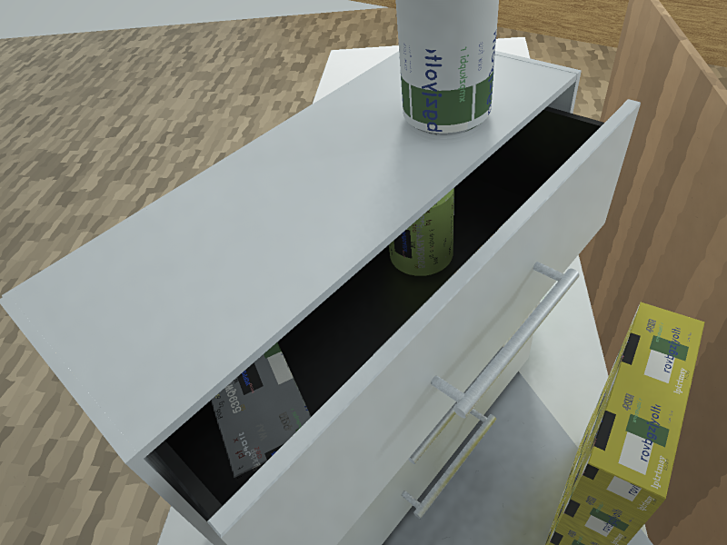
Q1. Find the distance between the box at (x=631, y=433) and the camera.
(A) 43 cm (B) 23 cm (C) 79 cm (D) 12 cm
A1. A

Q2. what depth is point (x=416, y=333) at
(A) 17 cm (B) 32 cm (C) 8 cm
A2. B

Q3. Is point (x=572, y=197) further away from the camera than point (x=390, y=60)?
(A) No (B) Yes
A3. A

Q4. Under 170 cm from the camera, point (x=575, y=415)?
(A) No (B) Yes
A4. B

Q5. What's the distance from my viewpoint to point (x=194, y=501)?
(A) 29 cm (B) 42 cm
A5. B

